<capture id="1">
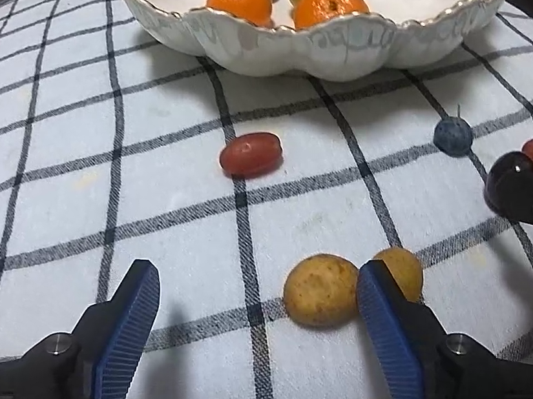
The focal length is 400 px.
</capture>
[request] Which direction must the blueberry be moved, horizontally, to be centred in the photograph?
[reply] left
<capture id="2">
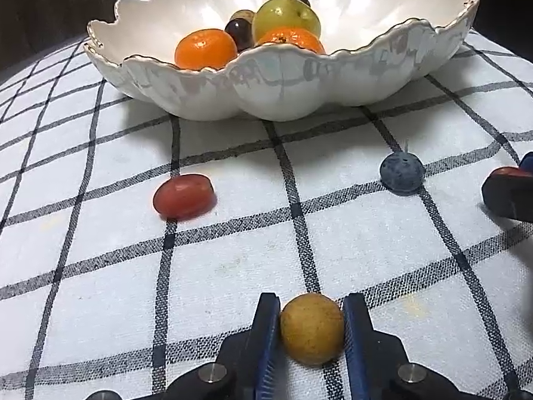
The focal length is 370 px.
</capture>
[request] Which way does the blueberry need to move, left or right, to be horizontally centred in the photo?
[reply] left
